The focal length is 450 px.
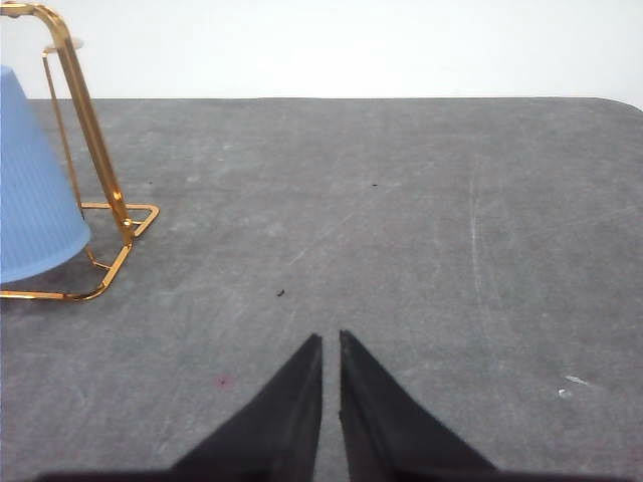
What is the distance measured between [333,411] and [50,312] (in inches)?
7.92

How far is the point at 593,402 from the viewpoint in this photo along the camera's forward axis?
9.42 inches

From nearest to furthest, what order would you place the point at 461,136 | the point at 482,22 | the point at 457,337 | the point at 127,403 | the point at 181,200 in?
the point at 127,403
the point at 457,337
the point at 181,200
the point at 461,136
the point at 482,22

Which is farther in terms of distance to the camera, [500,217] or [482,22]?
[482,22]

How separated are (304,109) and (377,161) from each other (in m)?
0.198

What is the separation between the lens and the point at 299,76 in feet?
2.202

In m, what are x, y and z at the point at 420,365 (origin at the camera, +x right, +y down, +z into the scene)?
(0.052, 0.072, 0.261)

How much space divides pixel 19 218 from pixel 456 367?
0.260 meters

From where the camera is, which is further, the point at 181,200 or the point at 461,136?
the point at 461,136

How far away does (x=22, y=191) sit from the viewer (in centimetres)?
25.4

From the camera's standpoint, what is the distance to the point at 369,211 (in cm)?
40.7

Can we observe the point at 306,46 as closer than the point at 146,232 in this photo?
No

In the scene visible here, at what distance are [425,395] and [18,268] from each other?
0.786ft

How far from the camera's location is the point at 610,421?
0.229 m

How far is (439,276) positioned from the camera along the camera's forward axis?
328 mm

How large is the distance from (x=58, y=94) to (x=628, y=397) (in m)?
0.795

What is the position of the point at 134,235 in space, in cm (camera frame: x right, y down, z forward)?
(-15.6, -0.3, 36.4)

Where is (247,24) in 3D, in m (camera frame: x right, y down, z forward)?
(-0.115, -0.300, 0.635)

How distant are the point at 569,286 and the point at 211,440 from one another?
305mm

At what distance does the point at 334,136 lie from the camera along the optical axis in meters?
0.561

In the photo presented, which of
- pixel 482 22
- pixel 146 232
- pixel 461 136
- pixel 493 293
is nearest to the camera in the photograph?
pixel 493 293

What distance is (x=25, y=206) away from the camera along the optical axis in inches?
10.12

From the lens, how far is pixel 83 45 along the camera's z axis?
2.160ft
